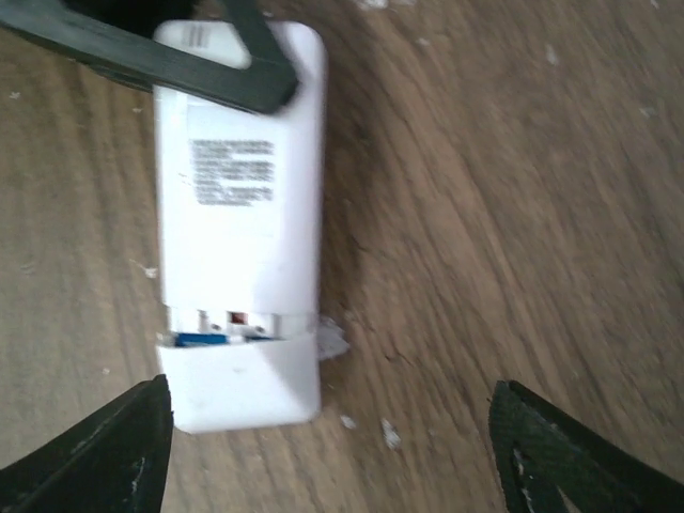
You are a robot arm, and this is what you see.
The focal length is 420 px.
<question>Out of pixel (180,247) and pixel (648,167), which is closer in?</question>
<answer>Pixel (180,247) sits closer.</answer>
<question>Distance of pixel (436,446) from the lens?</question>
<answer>About 0.157 meters from the camera.</answer>
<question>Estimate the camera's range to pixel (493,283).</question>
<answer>The camera is 0.169 meters from pixel (493,283).</answer>
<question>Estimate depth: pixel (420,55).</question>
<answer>0.192 meters from the camera.</answer>
